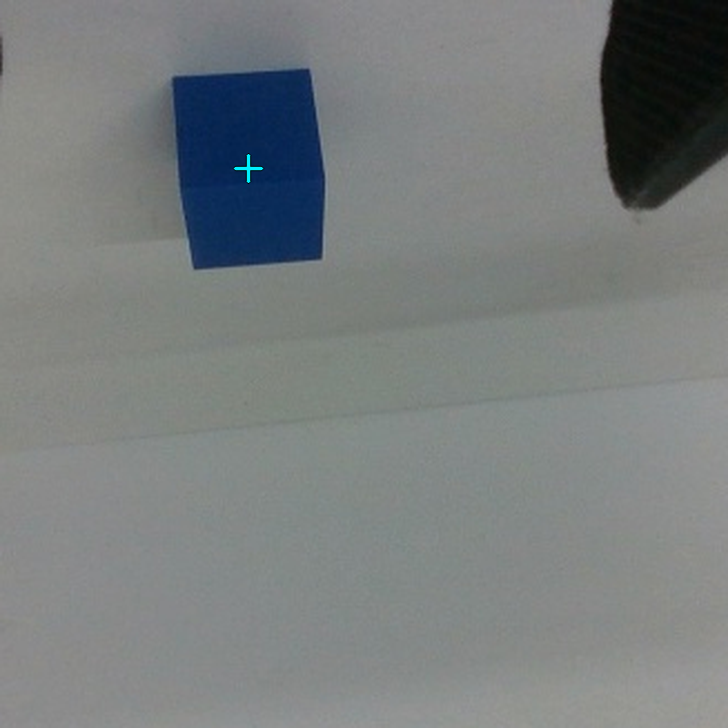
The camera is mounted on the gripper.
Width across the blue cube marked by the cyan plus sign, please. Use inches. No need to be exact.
2
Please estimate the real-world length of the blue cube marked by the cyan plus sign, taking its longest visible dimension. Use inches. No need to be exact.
3
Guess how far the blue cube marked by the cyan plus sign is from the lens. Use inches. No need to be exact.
13
